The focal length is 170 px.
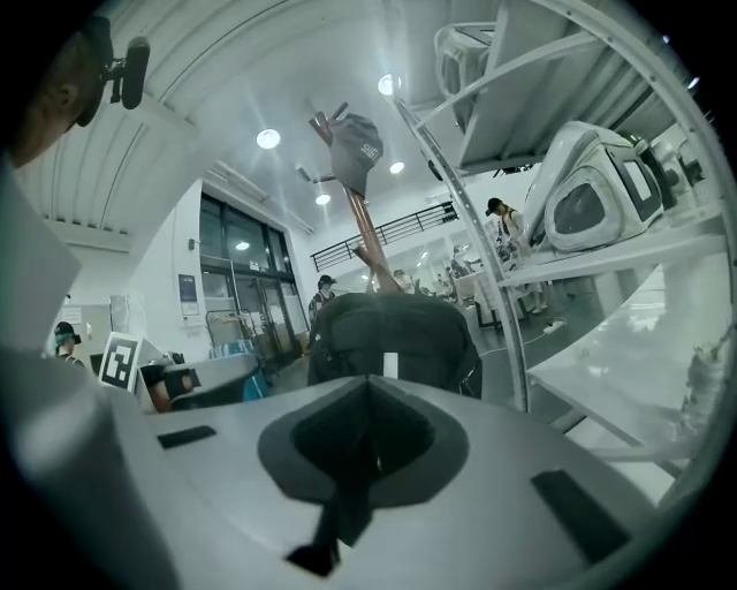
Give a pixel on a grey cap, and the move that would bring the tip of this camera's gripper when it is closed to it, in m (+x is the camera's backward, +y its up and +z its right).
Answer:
[357, 143], offset (-0.222, 0.398, -0.015)

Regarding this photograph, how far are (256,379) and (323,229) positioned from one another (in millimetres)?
5330

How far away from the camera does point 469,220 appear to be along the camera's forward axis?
0.502 m

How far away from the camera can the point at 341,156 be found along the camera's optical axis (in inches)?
13.33

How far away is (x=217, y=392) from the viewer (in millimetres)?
125

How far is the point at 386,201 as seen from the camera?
5628mm

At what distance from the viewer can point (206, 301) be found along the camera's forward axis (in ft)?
8.056

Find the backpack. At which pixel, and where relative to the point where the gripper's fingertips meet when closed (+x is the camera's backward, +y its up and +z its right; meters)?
(392, 335), offset (-0.172, -0.019, 0.048)

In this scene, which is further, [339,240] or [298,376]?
[339,240]

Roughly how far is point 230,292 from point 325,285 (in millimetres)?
2206

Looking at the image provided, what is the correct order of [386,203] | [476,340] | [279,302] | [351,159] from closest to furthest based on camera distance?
[351,159], [476,340], [279,302], [386,203]

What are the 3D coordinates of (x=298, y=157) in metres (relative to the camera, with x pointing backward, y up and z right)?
(-3.321, 3.181, -1.609)

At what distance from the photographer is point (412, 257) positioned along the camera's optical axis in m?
5.368

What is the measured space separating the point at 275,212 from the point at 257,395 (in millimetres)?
5021

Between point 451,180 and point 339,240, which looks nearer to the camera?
point 451,180

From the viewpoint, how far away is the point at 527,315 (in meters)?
1.596

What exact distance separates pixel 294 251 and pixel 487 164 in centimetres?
573.0

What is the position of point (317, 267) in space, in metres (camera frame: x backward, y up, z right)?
(-6.047, 0.878, -1.792)

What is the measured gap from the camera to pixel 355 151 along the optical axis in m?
0.337
